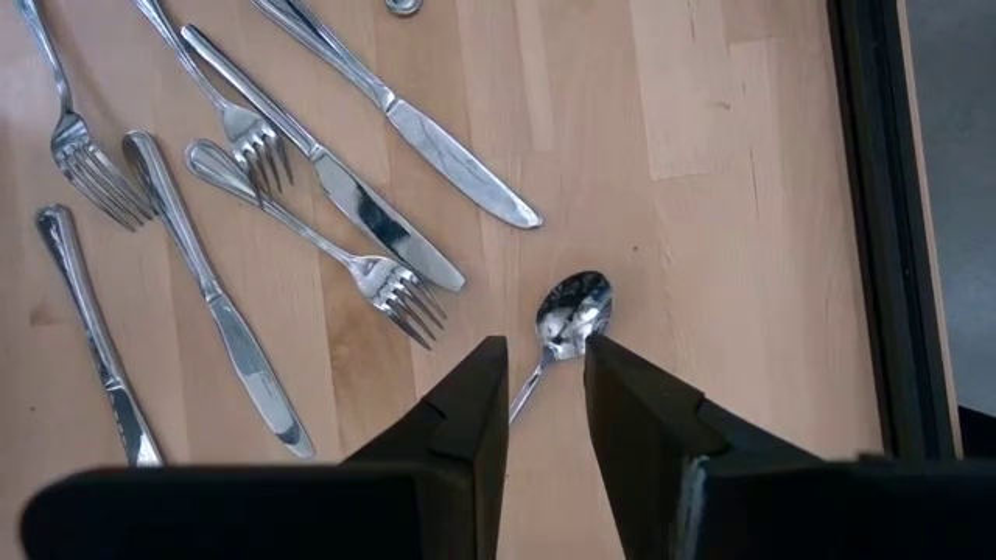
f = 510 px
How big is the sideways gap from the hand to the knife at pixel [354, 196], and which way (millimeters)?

92 millimeters to the left.

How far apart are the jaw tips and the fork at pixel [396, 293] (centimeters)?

18.8 centimeters.

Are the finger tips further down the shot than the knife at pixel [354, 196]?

Yes.

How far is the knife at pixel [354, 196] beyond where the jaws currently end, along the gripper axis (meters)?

0.190 meters.

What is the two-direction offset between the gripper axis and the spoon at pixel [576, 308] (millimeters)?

30 millimeters to the right / 50 millimeters down.

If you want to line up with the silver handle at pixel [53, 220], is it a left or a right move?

Left.

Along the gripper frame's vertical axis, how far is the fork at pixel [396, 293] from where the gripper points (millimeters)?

52 millimeters down.

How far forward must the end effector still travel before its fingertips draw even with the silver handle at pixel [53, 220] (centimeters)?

20.1 centimeters.

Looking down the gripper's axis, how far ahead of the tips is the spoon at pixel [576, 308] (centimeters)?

14.3 centimeters.

